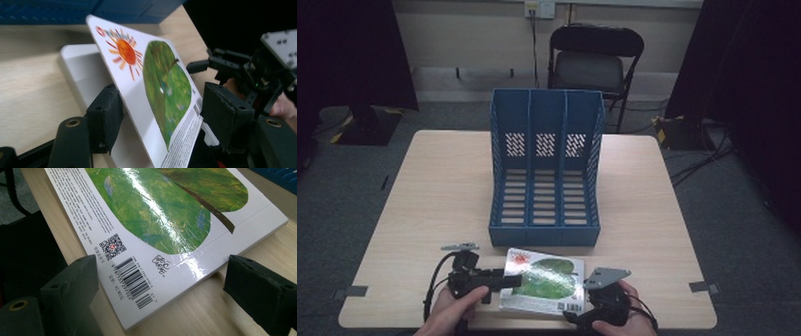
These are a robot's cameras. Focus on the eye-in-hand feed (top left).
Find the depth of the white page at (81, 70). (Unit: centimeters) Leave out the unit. 12.9
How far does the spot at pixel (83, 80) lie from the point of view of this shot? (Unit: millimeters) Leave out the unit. 127
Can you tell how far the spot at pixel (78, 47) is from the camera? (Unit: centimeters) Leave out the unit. 13.6
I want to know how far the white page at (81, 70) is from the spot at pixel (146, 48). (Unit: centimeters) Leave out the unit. 7.0
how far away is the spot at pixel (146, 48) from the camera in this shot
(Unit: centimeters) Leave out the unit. 16.2
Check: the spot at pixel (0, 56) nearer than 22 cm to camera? yes
